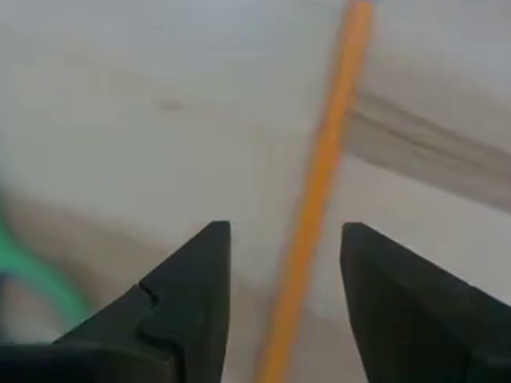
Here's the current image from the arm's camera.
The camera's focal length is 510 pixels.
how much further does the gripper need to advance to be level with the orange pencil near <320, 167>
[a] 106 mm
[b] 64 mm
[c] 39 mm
b
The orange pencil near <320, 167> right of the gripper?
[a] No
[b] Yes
b
